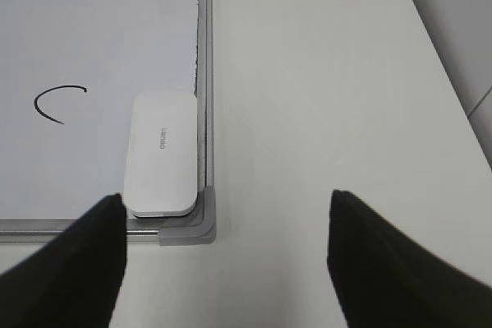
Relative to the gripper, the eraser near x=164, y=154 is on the left.
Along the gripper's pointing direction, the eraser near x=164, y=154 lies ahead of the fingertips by 21.5 centimeters.
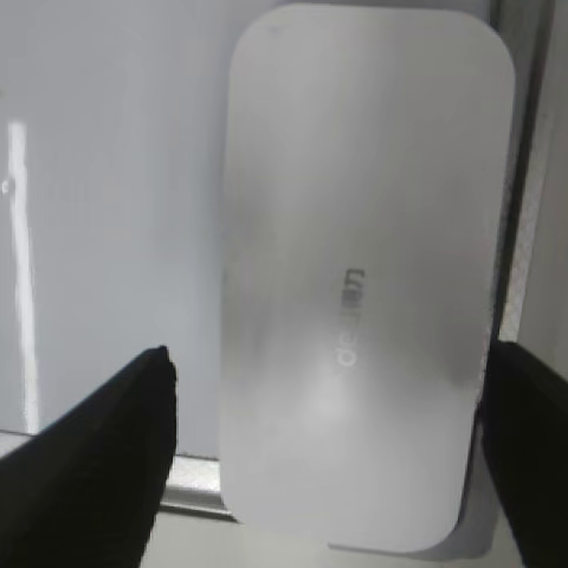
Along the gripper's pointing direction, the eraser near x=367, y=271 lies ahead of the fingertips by 2.1 centimeters.
